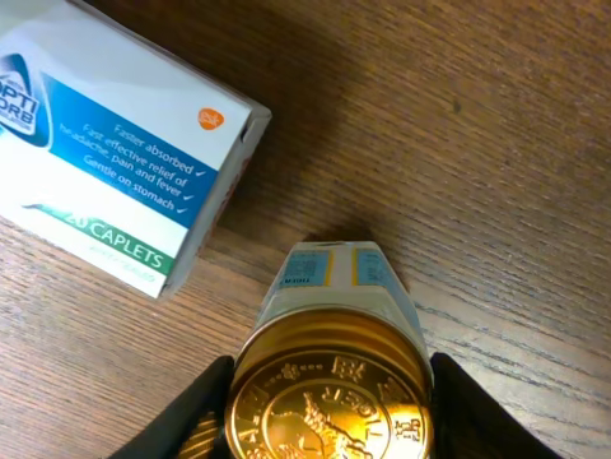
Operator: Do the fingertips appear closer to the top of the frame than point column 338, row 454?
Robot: yes
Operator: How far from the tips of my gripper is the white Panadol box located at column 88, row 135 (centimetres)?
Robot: 7.3
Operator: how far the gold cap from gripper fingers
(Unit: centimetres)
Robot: 2.1
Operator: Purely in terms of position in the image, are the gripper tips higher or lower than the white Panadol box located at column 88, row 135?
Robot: lower
